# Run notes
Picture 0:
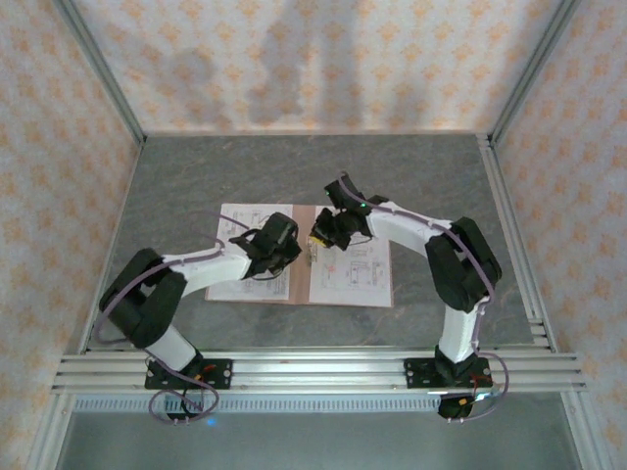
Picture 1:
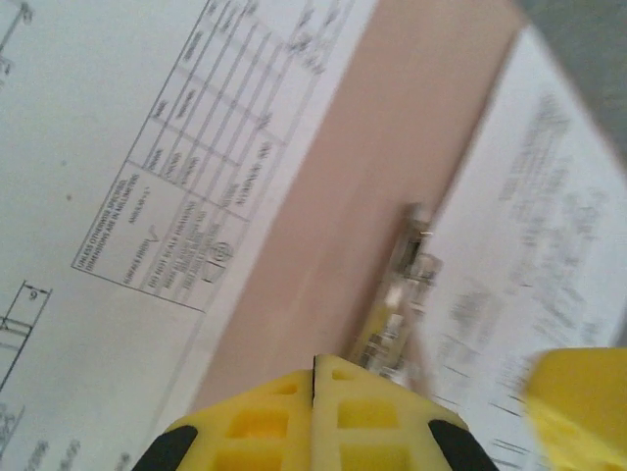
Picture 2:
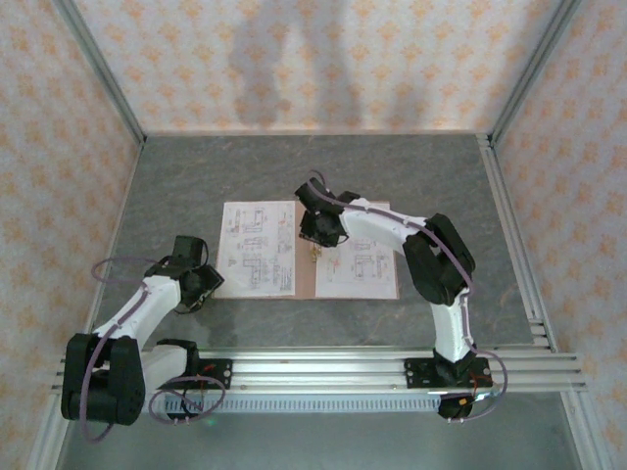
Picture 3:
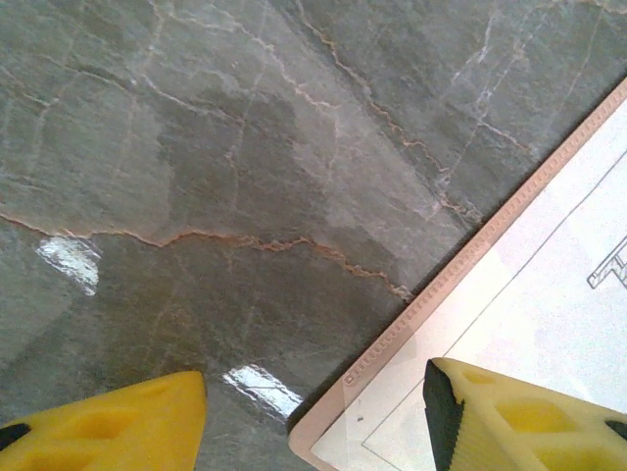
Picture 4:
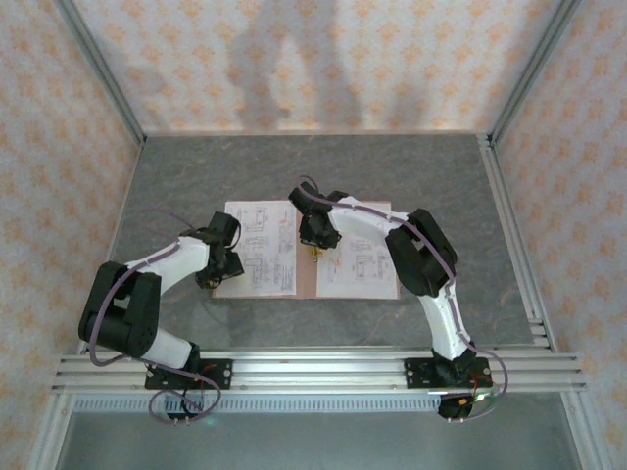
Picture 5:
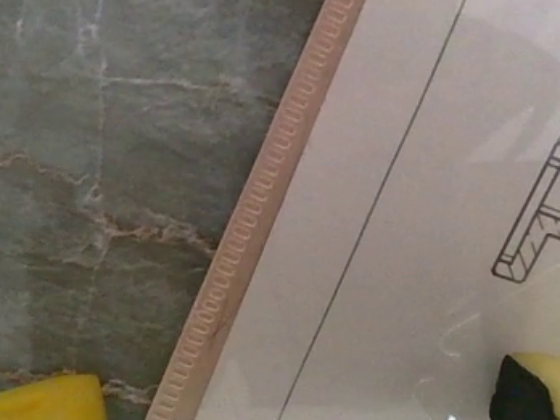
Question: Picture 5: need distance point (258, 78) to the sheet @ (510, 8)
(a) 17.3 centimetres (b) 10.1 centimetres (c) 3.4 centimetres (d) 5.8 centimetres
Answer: c

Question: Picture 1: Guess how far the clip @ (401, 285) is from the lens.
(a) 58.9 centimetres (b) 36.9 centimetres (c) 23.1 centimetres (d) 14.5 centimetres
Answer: d

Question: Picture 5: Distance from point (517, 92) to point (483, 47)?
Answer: 0.8 centimetres

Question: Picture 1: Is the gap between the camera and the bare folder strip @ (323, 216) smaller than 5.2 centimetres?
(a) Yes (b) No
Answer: b

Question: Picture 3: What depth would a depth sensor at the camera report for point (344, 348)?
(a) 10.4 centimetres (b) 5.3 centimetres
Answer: a

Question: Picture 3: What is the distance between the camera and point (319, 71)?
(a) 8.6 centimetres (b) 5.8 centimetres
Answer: a

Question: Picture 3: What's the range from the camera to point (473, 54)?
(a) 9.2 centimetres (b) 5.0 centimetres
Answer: a

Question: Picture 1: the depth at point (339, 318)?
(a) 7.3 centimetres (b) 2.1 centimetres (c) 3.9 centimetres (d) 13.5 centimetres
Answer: d

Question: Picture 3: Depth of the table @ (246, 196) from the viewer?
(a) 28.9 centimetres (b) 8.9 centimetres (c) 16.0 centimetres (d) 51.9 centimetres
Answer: b

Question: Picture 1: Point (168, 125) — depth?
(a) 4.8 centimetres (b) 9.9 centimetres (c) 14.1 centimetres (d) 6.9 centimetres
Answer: b

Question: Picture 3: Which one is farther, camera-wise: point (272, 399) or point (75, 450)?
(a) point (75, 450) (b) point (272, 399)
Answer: b

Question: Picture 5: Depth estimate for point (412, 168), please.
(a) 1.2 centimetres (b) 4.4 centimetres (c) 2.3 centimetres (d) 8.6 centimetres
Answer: d

